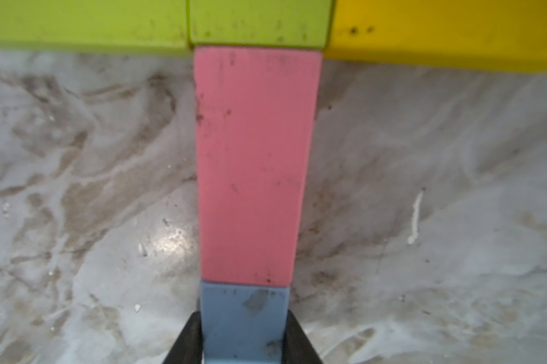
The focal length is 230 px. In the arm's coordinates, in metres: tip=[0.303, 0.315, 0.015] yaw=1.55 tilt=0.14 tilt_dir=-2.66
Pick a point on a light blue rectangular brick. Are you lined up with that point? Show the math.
Light blue rectangular brick: at (244, 348)
Spot straight below the gripper: (243, 324)
Error right in the image ≈ 0.001 m
Error up in the image ≈ 0.005 m (measured parallel to the ground, though from here the point appears below the landing spot)
Image right, in the arm's axes = (cos(yaw), sin(yaw)) = (cos(1.55), sin(1.55)) = (0.021, 1.000)
Image up, in the arm's axes = (-sin(yaw), cos(yaw)) = (-1.000, 0.021)
Move = error right × image right + error up × image up = 0.001 × (0.021, 1.000) + 0.005 × (-1.000, 0.021) = (-0.005, 0.001) m
Target = tip + move = (0.303, 0.315) + (-0.005, 0.001) = (0.298, 0.316) m
Distance to move = √((-0.005)² + 0.001²) = 0.005 m
Lined up (within 0.02 m)? 0.005 < 0.02, so yes
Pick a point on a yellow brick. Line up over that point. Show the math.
Yellow brick: at (451, 26)
Spot straight below the gripper: (243, 324)
Error right in the image ≈ 0.043 m
Error up in the image ≈ 0.094 m
Image right, in the arm's axes = (cos(yaw), sin(yaw)) = (cos(1.55), sin(1.55)) = (0.021, 1.000)
Image up, in the arm's axes = (-sin(yaw), cos(yaw)) = (-1.000, 0.021)
Move = error right × image right + error up × image up = 0.043 × (0.021, 1.000) + 0.094 × (-1.000, 0.021) = (-0.093, 0.045) m
Target = tip + move = (0.303, 0.315) + (-0.093, 0.045) = (0.210, 0.360) m
Distance to move = √((-0.093)² + 0.045²) = 0.103 m
Already lined up (within 0.02 m)? 0.103 ≥ 0.02, so no
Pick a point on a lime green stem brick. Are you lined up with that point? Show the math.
Lime green stem brick: at (260, 19)
Spot straight below the gripper: (243, 324)
Error right in the image ≈ 0.003 m
Error up in the image ≈ 0.095 m
Image right, in the arm's axes = (cos(yaw), sin(yaw)) = (cos(1.55), sin(1.55)) = (0.021, 1.000)
Image up, in the arm's axes = (-sin(yaw), cos(yaw)) = (-1.000, 0.021)
Move = error right × image right + error up × image up = 0.003 × (0.021, 1.000) + 0.095 × (-1.000, 0.021) = (-0.095, 0.005) m
Target = tip + move = (0.303, 0.315) + (-0.095, 0.005) = (0.208, 0.320) m
Distance to move = √((-0.095)² + 0.005²) = 0.095 m
Lined up (within 0.02 m)? 0.095 ≥ 0.02, so no
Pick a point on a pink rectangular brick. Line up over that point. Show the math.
Pink rectangular brick: at (252, 168)
Spot straight below the gripper: (243, 324)
Error right in the image ≈ 0.003 m
Error up in the image ≈ 0.065 m
Image right, in the arm's axes = (cos(yaw), sin(yaw)) = (cos(1.55), sin(1.55)) = (0.021, 1.000)
Image up, in the arm's axes = (-sin(yaw), cos(yaw)) = (-1.000, 0.021)
Move = error right × image right + error up × image up = 0.003 × (0.021, 1.000) + 0.065 × (-1.000, 0.021) = (-0.065, 0.004) m
Target = tip + move = (0.303, 0.315) + (-0.065, 0.004) = (0.238, 0.319) m
Distance to move = √((-0.065)² + 0.004²) = 0.065 m
Already lined up (within 0.02 m)? 0.065 ≥ 0.02, so no
